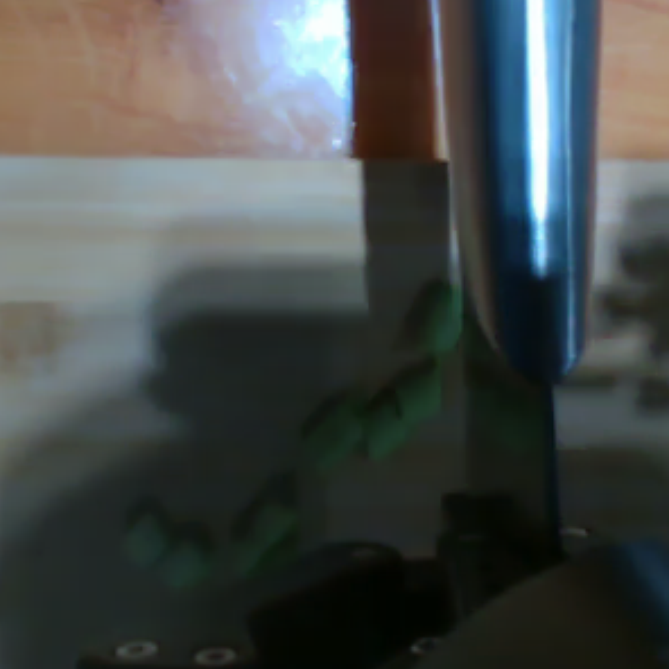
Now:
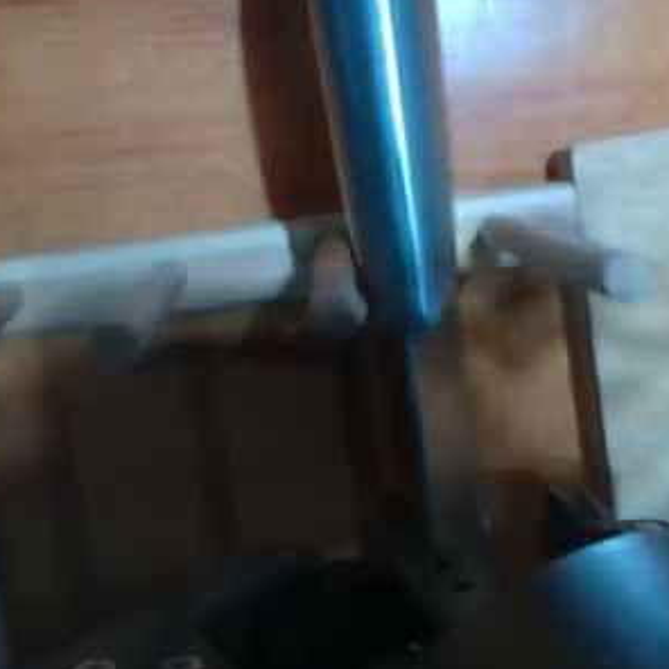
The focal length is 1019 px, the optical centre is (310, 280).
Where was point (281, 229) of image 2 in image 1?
out of view
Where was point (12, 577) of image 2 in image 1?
out of view
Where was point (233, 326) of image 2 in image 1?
out of view
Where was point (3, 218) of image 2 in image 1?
out of view
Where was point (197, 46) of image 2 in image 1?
out of view
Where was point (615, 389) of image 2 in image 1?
out of view
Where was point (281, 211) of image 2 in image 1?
out of view
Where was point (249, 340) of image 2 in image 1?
out of view
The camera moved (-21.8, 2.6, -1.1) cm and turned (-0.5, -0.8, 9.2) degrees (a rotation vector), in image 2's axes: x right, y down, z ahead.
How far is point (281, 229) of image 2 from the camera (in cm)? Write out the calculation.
Same point in image 1: out of view, so can't triangulate
Estimated depth ≈ 27.3 cm
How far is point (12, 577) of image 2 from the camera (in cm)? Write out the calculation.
Same point in image 1: out of view, so can't triangulate
Estimated depth ≈ 29.0 cm
